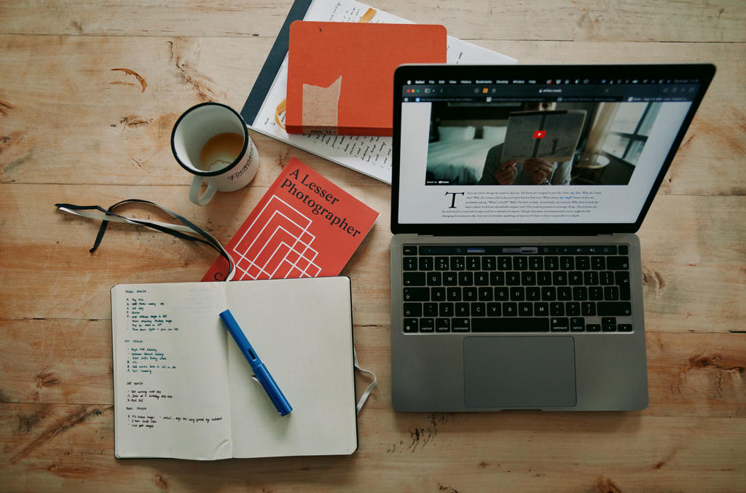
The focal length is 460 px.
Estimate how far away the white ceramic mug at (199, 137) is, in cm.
65.1
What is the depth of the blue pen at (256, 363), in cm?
64.7
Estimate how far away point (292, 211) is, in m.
0.704
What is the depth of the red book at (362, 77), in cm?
70.7
